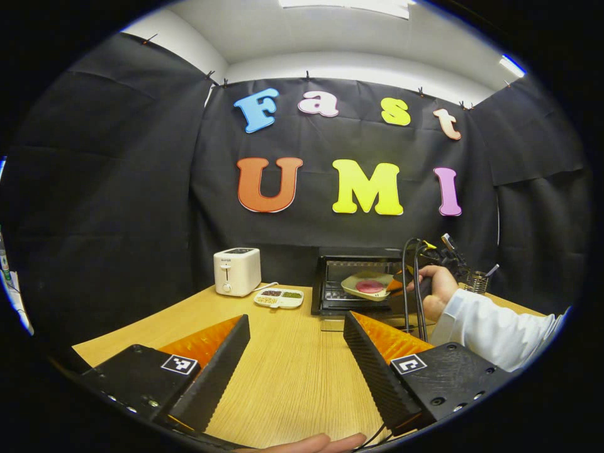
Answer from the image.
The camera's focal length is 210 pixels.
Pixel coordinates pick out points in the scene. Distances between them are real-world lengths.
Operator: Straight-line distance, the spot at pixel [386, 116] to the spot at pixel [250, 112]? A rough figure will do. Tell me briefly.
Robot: roughly 73 cm
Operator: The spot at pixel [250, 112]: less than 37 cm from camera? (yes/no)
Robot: no
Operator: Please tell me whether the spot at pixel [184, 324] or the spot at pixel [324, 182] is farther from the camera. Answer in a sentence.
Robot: The spot at pixel [324, 182] is farther.
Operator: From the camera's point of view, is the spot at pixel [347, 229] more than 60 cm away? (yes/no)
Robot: yes
